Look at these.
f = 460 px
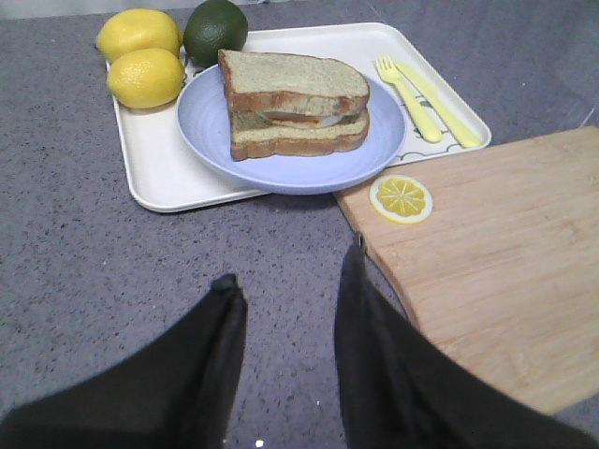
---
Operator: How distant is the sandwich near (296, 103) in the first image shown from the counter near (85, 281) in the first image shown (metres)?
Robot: 0.223 metres
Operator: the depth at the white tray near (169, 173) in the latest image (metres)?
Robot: 0.427 metres
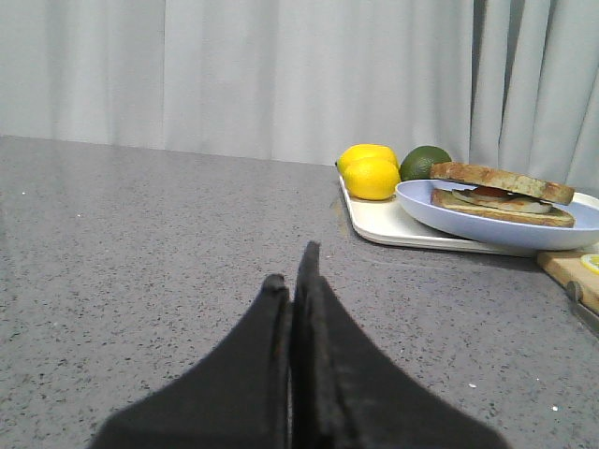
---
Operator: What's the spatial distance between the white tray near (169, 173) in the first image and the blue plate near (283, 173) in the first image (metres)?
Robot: 0.105 metres
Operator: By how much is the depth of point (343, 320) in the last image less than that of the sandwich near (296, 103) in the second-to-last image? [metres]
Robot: 0.318 metres
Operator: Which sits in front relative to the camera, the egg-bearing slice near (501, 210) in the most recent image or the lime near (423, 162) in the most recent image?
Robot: the egg-bearing slice
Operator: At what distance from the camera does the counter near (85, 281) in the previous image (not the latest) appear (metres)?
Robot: 0.346 metres
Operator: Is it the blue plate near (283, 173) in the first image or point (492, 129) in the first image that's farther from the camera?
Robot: point (492, 129) in the first image
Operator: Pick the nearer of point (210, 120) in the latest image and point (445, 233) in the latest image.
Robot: point (445, 233) in the latest image
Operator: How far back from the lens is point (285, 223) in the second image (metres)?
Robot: 0.495 metres
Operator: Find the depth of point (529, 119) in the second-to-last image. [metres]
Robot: 0.548 metres
